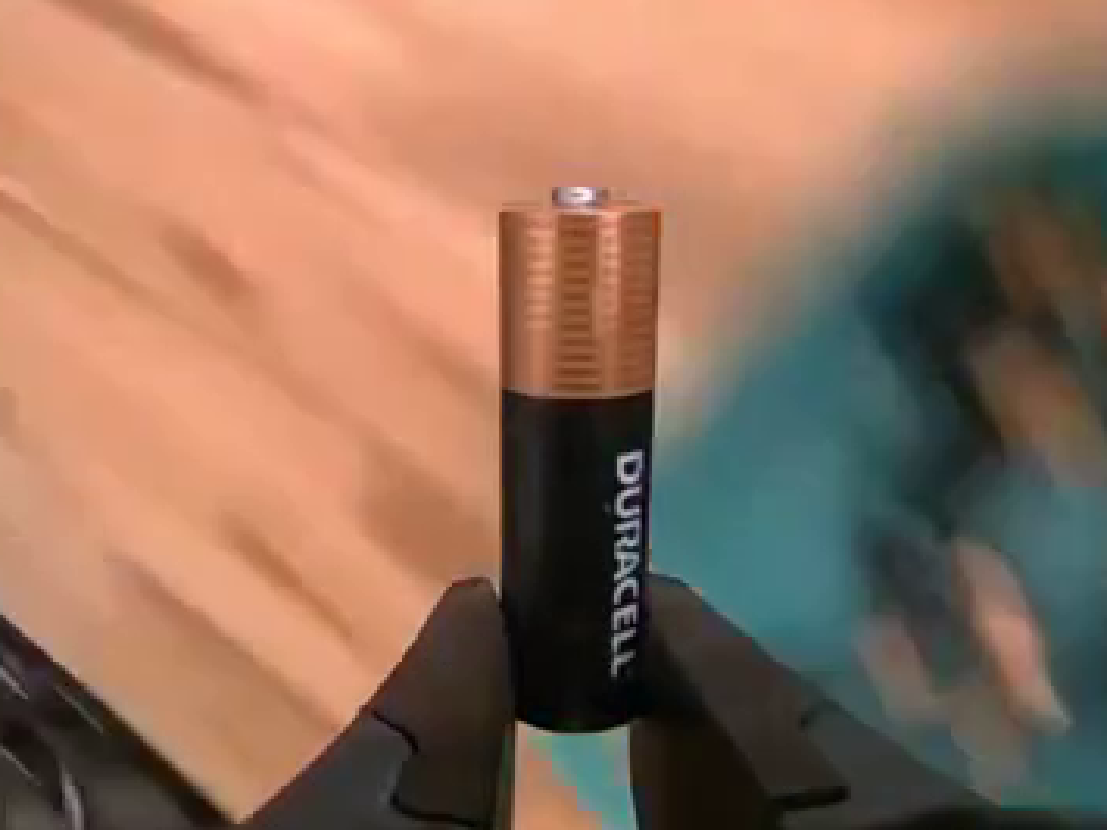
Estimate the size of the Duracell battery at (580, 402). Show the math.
Actual size ≈ 4.9 cm
Edges: (580, 188), (580, 731)
Size in pixels = 731 − 188 = 543 px
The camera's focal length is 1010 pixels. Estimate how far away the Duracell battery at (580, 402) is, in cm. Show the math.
Distance = focal length × actual size / size in pixels = 1010 × 4.9 / 543 = 9.1 cm
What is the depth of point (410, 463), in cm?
37.8
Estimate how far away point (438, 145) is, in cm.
34.0
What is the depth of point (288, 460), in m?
0.411
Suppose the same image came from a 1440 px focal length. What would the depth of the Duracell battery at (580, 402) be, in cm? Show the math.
Distance = focal length × actual size / size in pixels = 1440 × 4.9 / 543 = 13.0 cm
